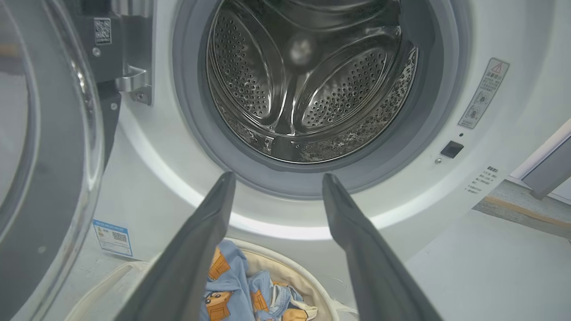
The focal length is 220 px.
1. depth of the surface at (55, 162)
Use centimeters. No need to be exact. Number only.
17
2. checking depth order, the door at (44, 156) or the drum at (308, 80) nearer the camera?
door
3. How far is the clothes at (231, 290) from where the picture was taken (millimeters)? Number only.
313
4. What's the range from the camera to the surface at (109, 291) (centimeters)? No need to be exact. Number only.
31
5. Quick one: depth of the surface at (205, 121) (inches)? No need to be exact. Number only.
11
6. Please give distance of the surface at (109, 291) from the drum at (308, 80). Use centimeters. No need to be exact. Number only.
56
